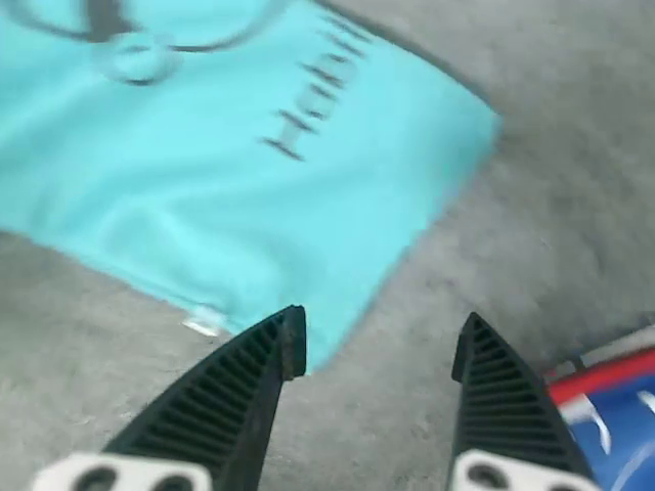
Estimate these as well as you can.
Prompt: i need the depth for the spot at (213, 366)
(in m)
Response: 0.103 m

Prompt: distance from camera to the teal shirt seen at (206, 174) in m?
Response: 0.217 m

Prompt: So how far is the spot at (184, 109) from the teal shirt seen at (206, 174) in m?
Response: 0.030 m

